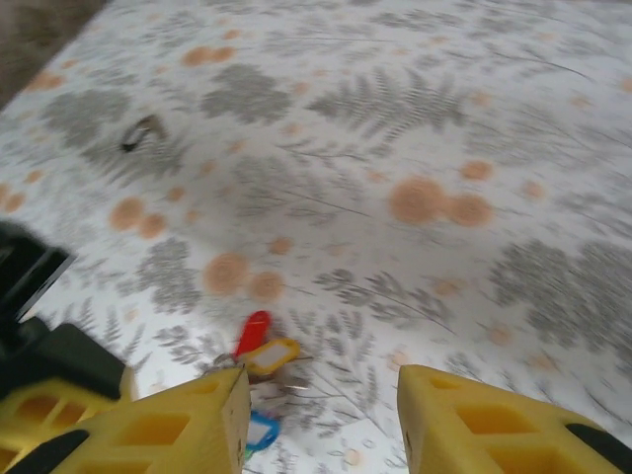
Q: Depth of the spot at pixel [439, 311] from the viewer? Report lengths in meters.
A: 0.273 m
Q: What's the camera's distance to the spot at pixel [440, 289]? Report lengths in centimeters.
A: 28.0 cm
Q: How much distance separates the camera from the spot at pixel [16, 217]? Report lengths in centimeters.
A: 44.4 cm
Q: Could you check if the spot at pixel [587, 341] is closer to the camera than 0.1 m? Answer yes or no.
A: no
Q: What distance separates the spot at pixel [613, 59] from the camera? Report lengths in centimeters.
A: 33.5 cm
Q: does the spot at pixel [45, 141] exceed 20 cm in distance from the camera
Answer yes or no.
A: yes
